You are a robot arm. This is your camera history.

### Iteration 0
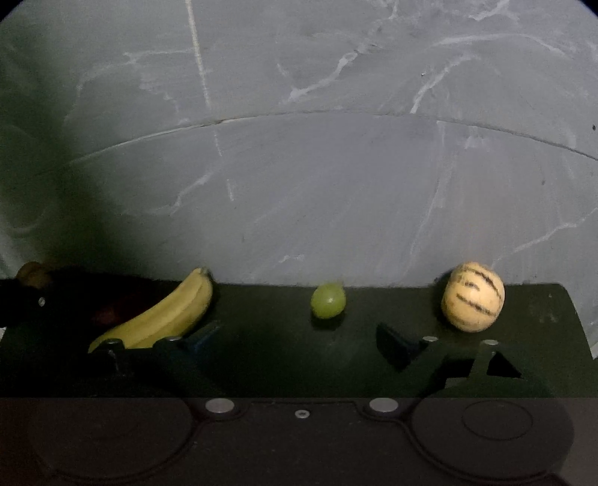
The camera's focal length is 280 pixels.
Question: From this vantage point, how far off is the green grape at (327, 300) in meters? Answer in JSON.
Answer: {"estimate_m": 0.207}


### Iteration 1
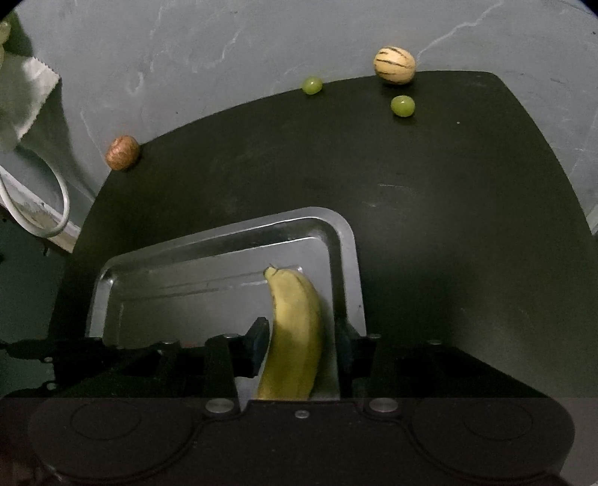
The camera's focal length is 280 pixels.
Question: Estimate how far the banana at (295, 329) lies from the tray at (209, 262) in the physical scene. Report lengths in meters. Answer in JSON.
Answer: {"estimate_m": 0.130}

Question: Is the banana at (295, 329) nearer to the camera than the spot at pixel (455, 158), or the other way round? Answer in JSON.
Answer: {"estimate": "banana at (295, 329)"}


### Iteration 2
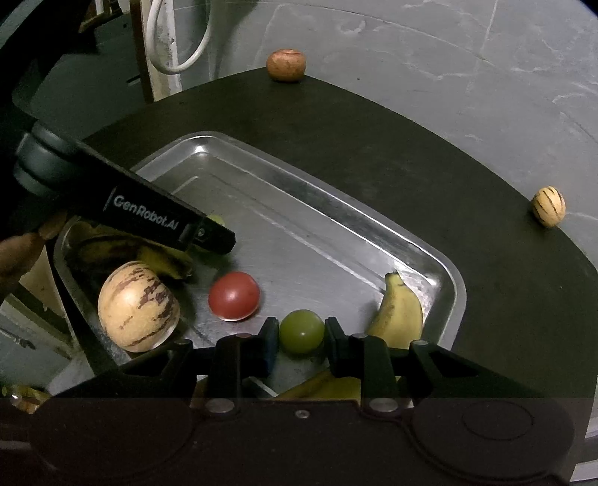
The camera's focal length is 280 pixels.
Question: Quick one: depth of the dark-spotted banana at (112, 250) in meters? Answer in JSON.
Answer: {"estimate_m": 0.160}

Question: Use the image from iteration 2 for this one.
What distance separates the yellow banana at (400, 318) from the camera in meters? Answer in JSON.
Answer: {"estimate_m": 0.148}

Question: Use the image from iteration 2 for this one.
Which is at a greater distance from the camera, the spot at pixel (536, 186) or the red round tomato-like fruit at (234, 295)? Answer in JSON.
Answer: {"estimate": "spot at pixel (536, 186)"}

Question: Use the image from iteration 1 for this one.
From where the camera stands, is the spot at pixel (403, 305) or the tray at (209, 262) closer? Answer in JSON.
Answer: {"estimate": "spot at pixel (403, 305)"}

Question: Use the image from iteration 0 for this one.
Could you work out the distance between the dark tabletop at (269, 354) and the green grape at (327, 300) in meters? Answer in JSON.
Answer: {"estimate_m": 0.060}

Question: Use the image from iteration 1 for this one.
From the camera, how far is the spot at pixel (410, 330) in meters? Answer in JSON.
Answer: {"estimate_m": 0.176}

